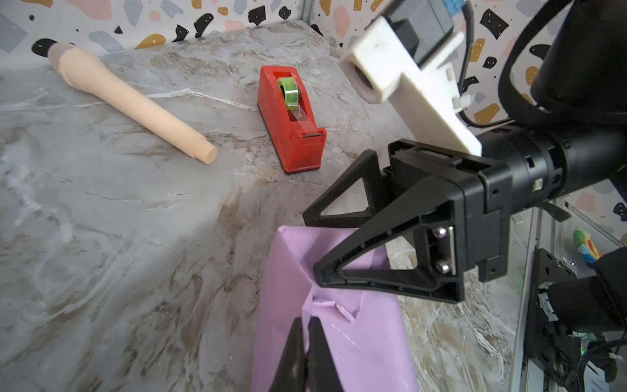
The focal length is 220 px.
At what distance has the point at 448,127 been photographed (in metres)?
0.120

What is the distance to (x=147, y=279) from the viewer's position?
0.219 meters

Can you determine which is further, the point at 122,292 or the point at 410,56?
the point at 122,292

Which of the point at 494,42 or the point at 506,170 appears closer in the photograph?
the point at 506,170

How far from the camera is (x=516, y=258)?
37.6 cm

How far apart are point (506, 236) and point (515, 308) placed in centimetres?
32.1

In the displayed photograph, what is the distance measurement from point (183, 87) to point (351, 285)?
401 mm

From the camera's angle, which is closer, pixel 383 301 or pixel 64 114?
pixel 383 301

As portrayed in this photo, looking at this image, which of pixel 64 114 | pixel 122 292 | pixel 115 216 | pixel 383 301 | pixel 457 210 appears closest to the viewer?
pixel 457 210

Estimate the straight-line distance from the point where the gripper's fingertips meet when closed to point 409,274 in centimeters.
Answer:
7.2

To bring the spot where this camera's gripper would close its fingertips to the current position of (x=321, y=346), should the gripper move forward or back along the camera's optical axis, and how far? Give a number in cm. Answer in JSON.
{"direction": "back", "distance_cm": 1.9}

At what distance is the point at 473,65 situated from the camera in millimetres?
492

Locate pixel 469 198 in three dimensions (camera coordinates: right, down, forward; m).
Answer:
(0.073, -0.004, 0.099)

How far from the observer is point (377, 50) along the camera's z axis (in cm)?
10.5

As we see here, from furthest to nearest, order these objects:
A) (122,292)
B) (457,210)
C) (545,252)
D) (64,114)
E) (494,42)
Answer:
(494,42), (545,252), (64,114), (122,292), (457,210)

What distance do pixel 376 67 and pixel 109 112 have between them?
1.209 ft

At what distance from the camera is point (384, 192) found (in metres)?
0.190

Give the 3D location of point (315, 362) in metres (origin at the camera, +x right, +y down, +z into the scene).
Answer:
(0.002, 0.045, 0.068)

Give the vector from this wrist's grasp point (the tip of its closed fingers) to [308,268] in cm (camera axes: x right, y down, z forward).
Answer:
(0.0, -1.7, 3.8)

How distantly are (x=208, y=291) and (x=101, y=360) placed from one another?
9.1 cm

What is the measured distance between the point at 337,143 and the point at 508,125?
266mm

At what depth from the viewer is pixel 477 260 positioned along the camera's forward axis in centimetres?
11.6

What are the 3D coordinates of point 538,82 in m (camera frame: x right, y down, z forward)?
(0.137, -0.070, 0.131)

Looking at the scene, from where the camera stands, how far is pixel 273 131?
13.28 inches

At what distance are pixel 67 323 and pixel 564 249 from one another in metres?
0.740

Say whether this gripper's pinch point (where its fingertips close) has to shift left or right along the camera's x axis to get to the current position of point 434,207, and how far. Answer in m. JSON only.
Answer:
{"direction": "right", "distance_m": 0.061}

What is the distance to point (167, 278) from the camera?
22.4 centimetres
